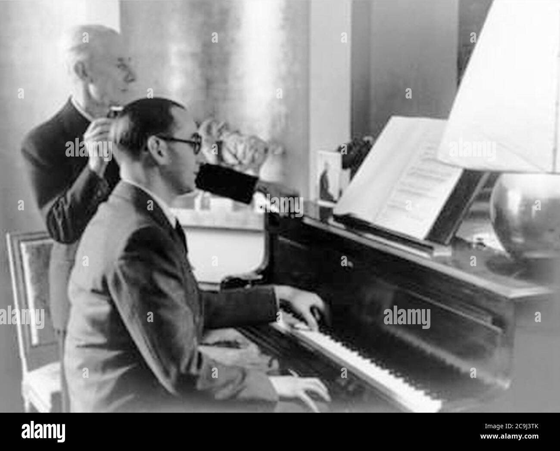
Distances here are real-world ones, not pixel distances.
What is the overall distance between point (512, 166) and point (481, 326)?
0.98 feet

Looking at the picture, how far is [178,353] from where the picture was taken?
165cm

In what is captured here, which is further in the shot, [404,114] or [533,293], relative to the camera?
[404,114]

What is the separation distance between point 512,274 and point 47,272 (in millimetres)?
1014

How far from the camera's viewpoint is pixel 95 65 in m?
1.73

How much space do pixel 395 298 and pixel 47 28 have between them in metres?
0.97

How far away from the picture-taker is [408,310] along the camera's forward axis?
1568 mm

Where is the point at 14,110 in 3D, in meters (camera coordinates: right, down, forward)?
(-0.60, -0.26, 1.75)

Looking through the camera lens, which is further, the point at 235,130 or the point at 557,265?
the point at 235,130

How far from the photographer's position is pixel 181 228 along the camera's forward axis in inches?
68.0

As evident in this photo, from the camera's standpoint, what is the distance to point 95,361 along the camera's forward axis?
5.54 feet

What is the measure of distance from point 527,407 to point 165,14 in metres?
1.15

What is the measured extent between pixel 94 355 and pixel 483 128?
0.94 meters

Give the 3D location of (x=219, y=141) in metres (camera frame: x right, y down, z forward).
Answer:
(-0.14, -0.19, 1.77)

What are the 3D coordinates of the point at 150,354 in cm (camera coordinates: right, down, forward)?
(-27, 27, 164)

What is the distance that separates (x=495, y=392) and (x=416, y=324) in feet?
0.70

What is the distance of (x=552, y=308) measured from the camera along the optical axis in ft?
4.53

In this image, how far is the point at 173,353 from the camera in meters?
1.64

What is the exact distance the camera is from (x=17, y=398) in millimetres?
1840

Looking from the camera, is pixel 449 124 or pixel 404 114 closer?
pixel 449 124

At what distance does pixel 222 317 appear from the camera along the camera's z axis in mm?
1777
